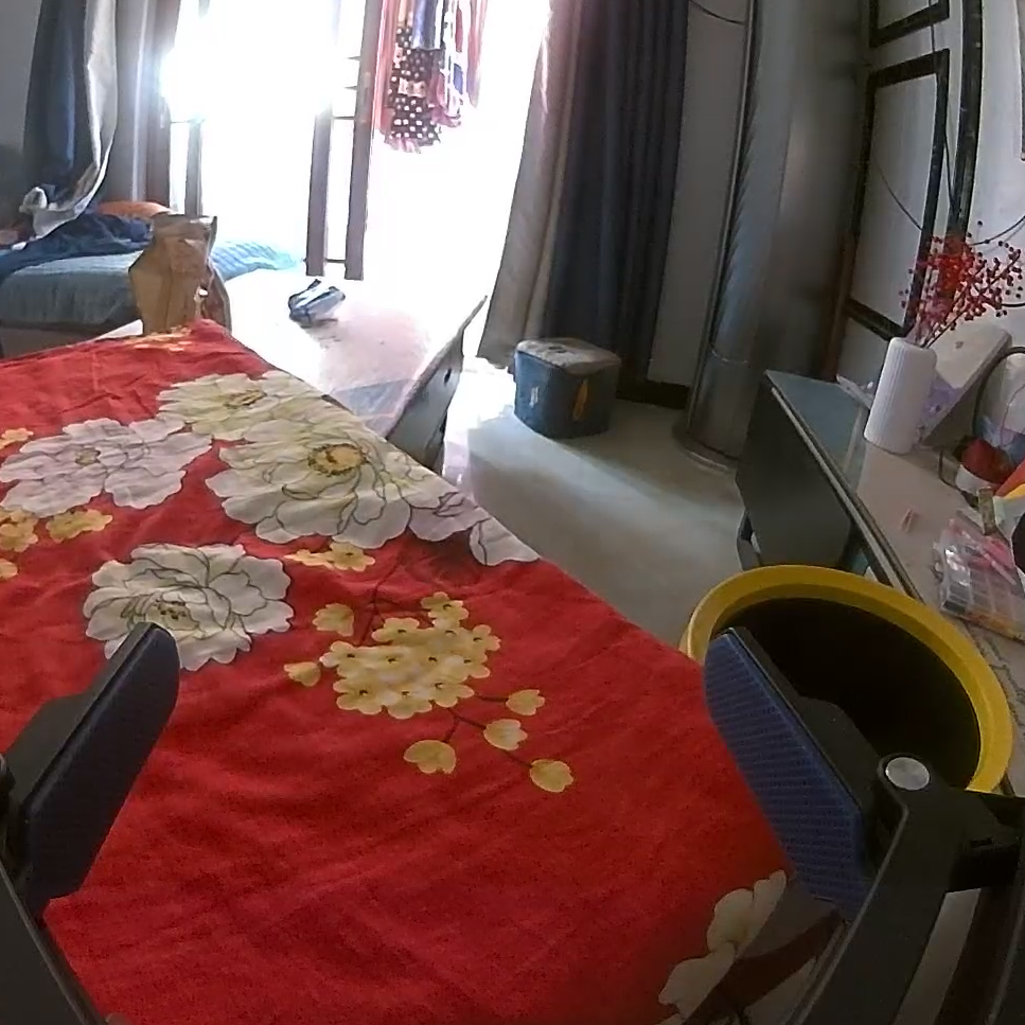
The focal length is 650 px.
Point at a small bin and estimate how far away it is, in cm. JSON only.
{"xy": [567, 382], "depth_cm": 191.1}
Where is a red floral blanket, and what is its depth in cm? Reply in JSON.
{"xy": [444, 841], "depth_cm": 20.2}
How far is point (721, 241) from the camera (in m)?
1.801
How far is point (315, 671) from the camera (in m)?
0.277
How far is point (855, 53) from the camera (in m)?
1.409
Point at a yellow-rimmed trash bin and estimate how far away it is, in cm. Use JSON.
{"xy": [845, 639], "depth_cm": 46.5}
